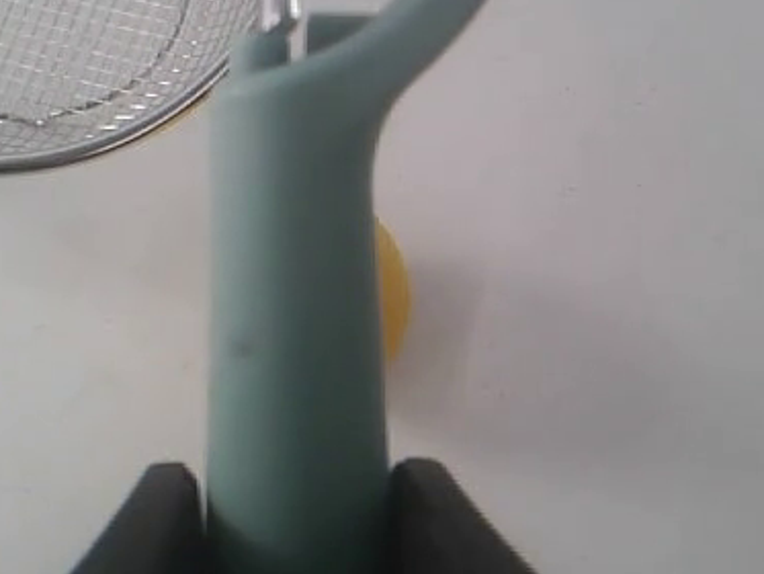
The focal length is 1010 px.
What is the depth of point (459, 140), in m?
0.377
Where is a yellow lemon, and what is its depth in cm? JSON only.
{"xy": [396, 294], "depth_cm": 32.9}
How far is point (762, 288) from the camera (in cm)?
35.5
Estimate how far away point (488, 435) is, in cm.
34.7
